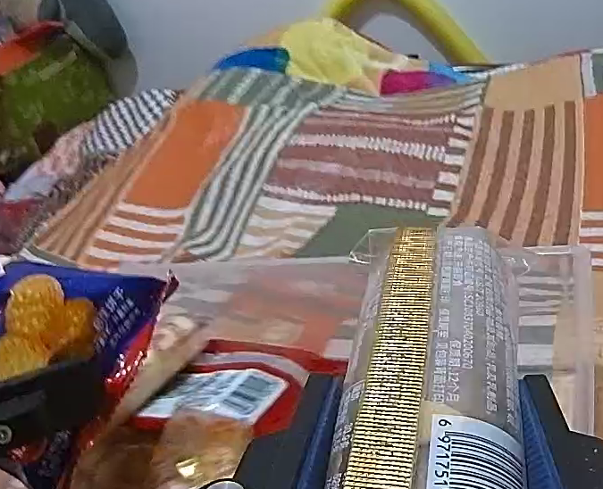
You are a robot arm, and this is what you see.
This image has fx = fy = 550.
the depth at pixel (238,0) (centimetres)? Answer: approx. 155.4 centimetres
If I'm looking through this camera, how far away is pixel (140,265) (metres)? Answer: approx. 0.589 metres
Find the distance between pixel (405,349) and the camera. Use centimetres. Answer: approx. 11.1 centimetres
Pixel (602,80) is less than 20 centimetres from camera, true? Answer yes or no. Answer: no
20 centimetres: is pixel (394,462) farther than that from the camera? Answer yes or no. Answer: no
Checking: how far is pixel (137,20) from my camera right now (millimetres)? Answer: approx. 1687 millimetres
